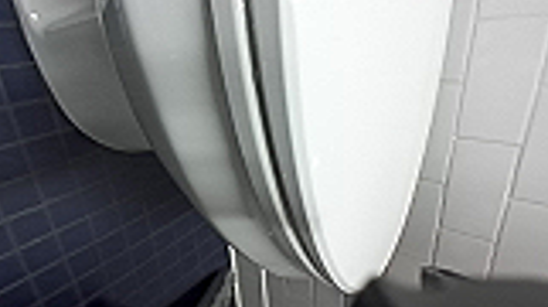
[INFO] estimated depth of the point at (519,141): 16 inches
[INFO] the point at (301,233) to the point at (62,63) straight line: 16 inches
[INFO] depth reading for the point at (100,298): 22 inches
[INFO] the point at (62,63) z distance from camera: 17 inches
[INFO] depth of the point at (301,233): 8 inches
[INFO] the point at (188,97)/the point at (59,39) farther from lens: The point at (59,39)
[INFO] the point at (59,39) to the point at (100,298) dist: 18 inches
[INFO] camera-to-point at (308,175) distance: 7 inches
